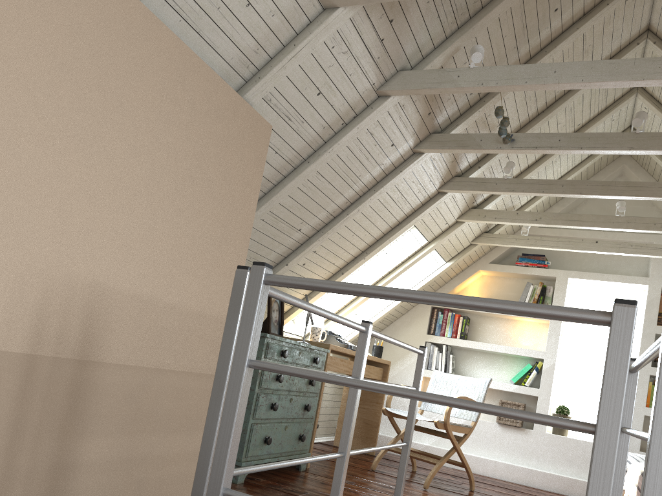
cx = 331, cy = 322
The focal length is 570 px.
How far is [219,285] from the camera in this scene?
206cm

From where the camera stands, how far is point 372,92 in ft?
8.16

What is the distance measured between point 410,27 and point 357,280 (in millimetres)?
2263

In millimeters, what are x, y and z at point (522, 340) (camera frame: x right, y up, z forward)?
(1718, -169, 5095)

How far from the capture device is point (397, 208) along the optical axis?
351cm

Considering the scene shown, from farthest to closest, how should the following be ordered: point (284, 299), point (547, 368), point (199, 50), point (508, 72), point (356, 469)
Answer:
point (547, 368) > point (356, 469) > point (508, 72) > point (199, 50) > point (284, 299)

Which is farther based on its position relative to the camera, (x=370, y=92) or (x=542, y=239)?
(x=542, y=239)

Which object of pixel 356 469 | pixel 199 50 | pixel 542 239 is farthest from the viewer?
pixel 542 239

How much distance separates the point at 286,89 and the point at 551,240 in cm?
291

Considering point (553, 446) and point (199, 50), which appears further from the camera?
point (553, 446)

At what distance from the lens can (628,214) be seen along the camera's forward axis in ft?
16.1

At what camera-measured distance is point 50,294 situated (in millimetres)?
1430

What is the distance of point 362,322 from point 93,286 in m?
0.84

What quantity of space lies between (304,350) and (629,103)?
2903 millimetres

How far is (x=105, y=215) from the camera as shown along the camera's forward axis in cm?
155

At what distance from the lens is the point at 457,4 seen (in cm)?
230

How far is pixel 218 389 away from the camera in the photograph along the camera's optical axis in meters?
1.19

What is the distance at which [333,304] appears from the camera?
442 cm

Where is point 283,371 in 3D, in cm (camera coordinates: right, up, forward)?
(-9, -9, 107)

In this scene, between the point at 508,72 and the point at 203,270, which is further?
the point at 508,72

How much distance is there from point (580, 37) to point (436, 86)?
1174 mm

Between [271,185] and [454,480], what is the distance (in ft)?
8.75

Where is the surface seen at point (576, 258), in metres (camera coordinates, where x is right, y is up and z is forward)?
(2.17, 0.56, 5.02)
